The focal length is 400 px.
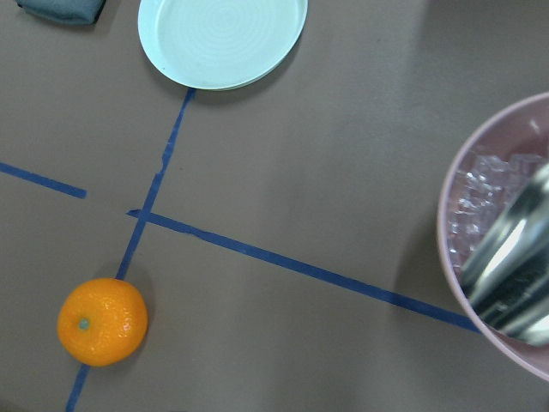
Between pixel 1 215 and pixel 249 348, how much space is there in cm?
30.9

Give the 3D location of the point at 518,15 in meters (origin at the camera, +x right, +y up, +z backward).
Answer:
(0.238, 0.185, -0.387)

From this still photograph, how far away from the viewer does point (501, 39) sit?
0.385 meters

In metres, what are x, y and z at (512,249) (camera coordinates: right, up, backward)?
(0.167, -0.032, -0.279)

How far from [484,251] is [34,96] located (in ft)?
1.601

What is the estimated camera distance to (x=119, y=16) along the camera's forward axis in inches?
18.16

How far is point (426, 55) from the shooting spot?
394mm

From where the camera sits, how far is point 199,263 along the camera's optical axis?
0.389 meters

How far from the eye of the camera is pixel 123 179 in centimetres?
41.9

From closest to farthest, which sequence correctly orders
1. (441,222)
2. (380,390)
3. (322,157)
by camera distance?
1. (441,222)
2. (380,390)
3. (322,157)

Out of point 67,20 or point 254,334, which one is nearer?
point 254,334

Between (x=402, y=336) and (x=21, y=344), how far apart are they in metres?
0.376

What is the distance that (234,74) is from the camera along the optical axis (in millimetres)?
413

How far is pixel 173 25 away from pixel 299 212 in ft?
0.831

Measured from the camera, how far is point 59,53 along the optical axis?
46.4 cm

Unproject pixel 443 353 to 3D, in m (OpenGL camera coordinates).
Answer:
(0.145, -0.128, -0.342)

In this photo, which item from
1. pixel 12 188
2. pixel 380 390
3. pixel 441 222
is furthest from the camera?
pixel 12 188

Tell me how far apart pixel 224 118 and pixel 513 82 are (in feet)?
0.929

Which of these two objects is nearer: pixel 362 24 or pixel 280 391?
pixel 280 391

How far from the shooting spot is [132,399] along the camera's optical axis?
1.228ft

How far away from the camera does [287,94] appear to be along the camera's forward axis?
409 millimetres

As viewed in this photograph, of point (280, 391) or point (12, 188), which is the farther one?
point (12, 188)

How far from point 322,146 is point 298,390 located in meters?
0.228
